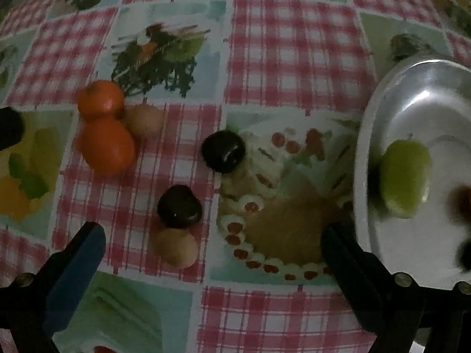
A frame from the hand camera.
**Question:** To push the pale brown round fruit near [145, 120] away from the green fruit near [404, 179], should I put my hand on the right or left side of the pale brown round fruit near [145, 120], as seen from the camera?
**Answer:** right

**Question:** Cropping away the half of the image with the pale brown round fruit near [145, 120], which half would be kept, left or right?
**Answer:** right

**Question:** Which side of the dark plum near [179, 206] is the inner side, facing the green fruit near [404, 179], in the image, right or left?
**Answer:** right

